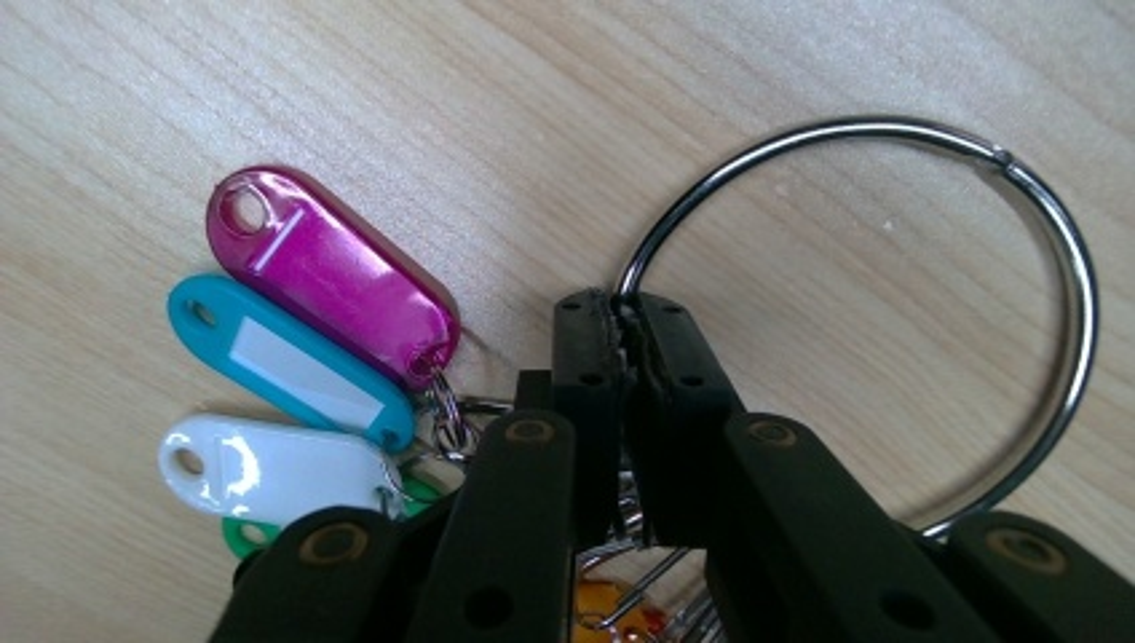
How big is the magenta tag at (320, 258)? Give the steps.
Actual span ≈ 4.7 cm
Endpoints: (215, 190), (453, 344)
Span in the image = √((453 − 215)² + (344 − 190)²) = 283 px
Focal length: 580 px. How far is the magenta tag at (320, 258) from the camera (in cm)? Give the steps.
Depth = focal length × actual span / span in the image = 580 × 4.7 / 283 = 9.6 cm
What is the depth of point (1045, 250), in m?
0.100
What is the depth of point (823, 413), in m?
0.111
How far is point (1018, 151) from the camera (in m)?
0.094
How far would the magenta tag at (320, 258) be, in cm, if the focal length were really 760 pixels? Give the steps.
Depth = focal length × actual span / span in the image = 760 × 4.7 / 283 = 12.6 cm
